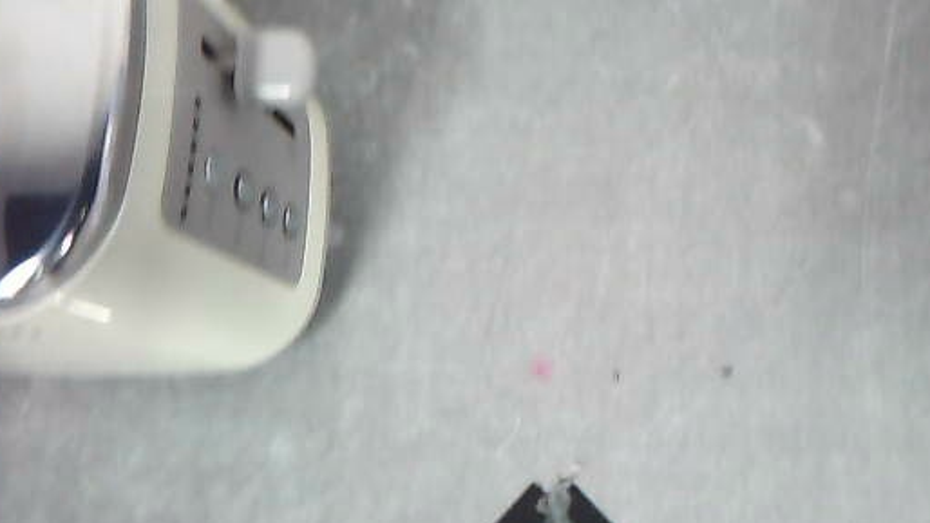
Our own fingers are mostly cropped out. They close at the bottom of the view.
Need to align with the button located at (x=268, y=205): what's my horizontal and vertical correction? Move 119 mm to the left and 5 mm up.
What's the camera depth reading for the button located at (x=268, y=205)? 329 mm, roughly.
